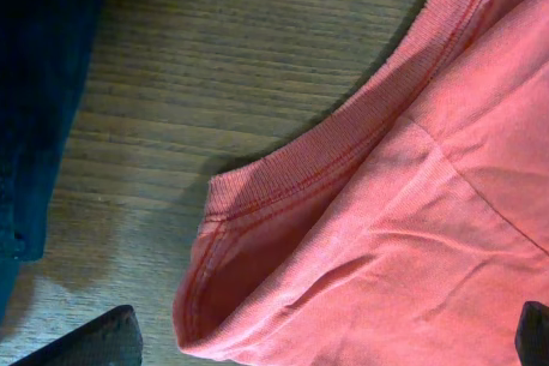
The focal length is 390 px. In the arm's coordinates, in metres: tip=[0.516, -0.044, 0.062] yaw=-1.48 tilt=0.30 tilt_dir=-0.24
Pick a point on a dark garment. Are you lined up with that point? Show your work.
Dark garment: pixel (31, 102)
Going straight down, the gripper lands at: (313, 246)
Gap right in the image ≈ -0.087 m
Gap up in the image ≈ 0.054 m
Image right, in the arm's axes = (cos(yaw), sin(yaw)) = (cos(-1.48), sin(-1.48)) = (0.091, -0.996)
Image up, in the arm's axes = (-sin(yaw), cos(yaw)) = (0.996, 0.091)
Move = gap right × image right + gap up × image up = -0.087 × (0.091, -0.996) + 0.054 × (0.996, 0.091) = (0.046, 0.092) m
Target = tip + move = (0.516, -0.044) + (0.046, 0.092) = (0.562, 0.048) m
Distance to move = √(0.046² + 0.092²) = 0.103 m
Lined up (within 0.02 m)? 0.103 ≥ 0.02, so no
